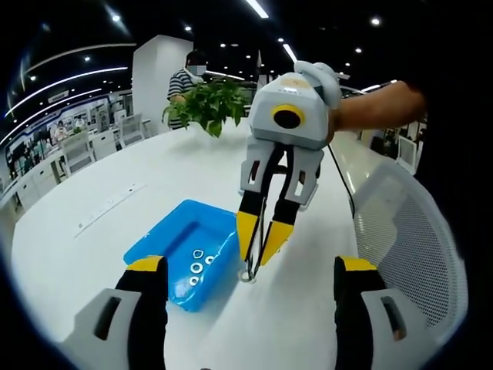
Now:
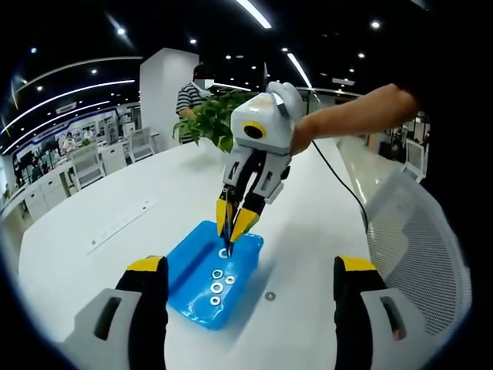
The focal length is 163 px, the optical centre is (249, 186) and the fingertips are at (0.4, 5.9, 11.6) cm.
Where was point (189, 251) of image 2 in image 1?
[169, 231]
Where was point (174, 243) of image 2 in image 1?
[154, 223]
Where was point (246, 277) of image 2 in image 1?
[227, 258]
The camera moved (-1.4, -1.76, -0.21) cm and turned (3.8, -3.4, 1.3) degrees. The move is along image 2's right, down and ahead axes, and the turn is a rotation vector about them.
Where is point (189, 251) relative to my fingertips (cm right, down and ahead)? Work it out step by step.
Match in image 1: (169, 231)
Lens distortion: too large to triangulate
Depth: about 25.4 cm
Right of the camera: about -10.6 cm
Down from the camera: about 11.4 cm
From the fingertips = (right, down, depth) - fingertips = (-10.6, 11.4, 25.4) - (0.4, 5.9, 11.6) = (-11.0, 5.5, 13.8) cm
Is that point where the fingertips would close? no
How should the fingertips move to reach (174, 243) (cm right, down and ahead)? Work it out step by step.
Match in image 1: (154, 223)
Lens distortion: too large to triangulate
Depth: about 30.4 cm
Right of the camera: about -16.0 cm
Down from the camera: about 12.2 cm
From the fingertips = (right, down, depth) - fingertips = (-16.0, 12.2, 30.4) - (0.4, 5.9, 11.6) = (-16.4, 6.3, 18.8) cm
Is that point where the fingertips would close? no
